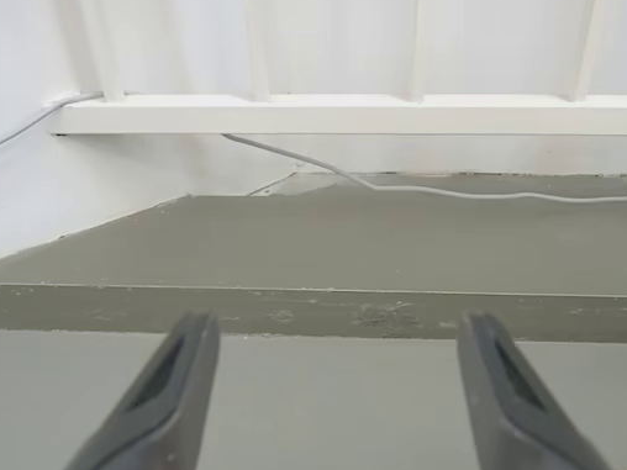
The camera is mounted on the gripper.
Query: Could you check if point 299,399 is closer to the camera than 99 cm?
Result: yes
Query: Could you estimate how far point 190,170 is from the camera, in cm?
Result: 97.0
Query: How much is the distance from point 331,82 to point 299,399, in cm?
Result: 40.9
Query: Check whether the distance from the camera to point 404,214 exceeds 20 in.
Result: yes
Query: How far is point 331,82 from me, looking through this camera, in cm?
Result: 81.2
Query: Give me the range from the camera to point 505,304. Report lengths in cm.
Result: 73.4
